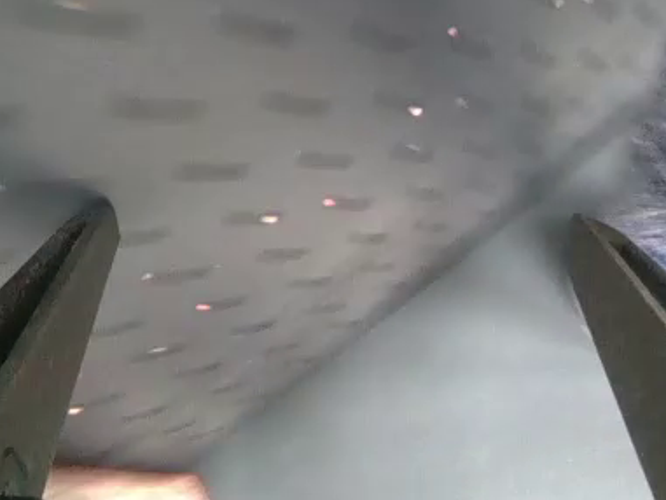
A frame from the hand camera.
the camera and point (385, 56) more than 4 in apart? Yes.
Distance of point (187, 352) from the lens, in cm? It's 18.5 cm away.
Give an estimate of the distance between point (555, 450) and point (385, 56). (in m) My estimate is 0.162 m.
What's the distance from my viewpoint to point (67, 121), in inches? The camera is 4.1 in from point (67, 121).
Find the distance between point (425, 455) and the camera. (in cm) I'd estimate 23.0 cm.
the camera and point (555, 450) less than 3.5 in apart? No.
